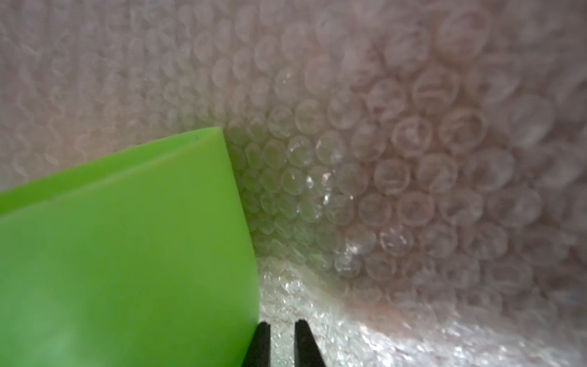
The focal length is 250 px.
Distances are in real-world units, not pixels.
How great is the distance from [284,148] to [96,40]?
0.09 m

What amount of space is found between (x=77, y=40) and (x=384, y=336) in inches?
6.50

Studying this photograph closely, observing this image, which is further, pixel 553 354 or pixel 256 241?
pixel 256 241

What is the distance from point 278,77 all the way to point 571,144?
0.07 metres

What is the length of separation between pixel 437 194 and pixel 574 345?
1.94 inches

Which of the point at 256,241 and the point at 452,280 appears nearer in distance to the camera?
the point at 452,280

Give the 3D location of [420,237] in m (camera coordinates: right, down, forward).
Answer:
(0.036, 0.015, 0.073)

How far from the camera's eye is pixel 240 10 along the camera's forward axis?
73 mm

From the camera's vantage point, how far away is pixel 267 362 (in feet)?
0.24

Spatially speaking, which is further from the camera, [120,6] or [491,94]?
[120,6]

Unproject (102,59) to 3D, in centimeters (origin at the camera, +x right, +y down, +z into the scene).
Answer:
(-7.8, -4.7, 10.2)

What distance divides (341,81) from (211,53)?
0.04 metres

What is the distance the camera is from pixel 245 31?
0.07 meters

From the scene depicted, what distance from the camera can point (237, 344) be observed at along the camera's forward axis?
82mm

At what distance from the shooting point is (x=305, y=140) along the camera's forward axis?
0.08 meters

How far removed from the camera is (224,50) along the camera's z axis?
0.261 feet

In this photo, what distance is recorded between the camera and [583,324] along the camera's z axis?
0.06 metres

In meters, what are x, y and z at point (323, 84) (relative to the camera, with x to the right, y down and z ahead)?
(0.008, -0.025, 0.070)

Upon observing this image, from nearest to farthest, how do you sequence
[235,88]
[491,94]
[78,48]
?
1. [491,94]
2. [235,88]
3. [78,48]

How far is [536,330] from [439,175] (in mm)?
47

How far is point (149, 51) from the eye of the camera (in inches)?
3.59

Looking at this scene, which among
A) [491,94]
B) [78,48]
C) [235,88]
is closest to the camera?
[491,94]

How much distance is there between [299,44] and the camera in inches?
2.74
